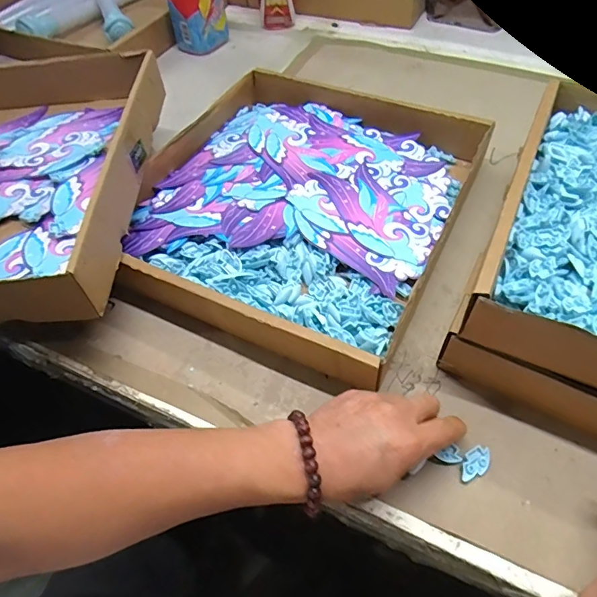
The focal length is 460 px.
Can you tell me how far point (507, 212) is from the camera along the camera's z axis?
38.2cm

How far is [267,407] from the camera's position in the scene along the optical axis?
0.399 metres

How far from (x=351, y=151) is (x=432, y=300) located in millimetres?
222

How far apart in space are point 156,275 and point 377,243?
0.745 ft

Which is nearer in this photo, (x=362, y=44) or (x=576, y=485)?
(x=576, y=485)

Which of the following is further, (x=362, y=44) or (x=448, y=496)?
(x=362, y=44)

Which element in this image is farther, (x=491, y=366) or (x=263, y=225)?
(x=263, y=225)

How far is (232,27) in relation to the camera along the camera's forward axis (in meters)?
0.859

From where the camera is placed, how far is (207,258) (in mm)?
484

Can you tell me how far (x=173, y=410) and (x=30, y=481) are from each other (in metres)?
0.147

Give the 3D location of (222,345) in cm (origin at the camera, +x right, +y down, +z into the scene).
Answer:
(-7.5, 4.6, 44.9)

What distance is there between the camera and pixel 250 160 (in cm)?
56.9

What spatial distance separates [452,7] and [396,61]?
19.8cm

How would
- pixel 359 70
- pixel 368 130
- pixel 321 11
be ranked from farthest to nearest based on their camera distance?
pixel 321 11
pixel 359 70
pixel 368 130

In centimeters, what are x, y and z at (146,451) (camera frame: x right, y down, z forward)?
(-9.8, 9.9, 29.7)

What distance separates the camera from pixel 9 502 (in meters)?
0.256

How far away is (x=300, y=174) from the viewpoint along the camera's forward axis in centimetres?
54.4

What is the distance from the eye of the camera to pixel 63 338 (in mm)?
466

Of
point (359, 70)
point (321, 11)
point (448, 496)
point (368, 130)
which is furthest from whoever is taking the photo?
point (321, 11)

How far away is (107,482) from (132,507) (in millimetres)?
22

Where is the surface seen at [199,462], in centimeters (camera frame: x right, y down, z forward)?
(-6.4, 10.5, 29.5)

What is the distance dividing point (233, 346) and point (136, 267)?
12.0 cm

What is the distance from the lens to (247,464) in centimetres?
30.2
